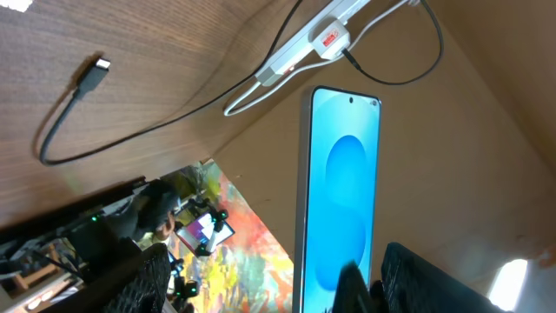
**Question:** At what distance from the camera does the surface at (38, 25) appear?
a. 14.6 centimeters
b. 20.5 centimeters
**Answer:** a.

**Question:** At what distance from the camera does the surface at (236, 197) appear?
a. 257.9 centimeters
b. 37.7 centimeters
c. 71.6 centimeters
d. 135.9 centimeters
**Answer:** a.

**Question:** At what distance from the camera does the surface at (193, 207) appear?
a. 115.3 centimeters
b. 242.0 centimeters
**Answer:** b.

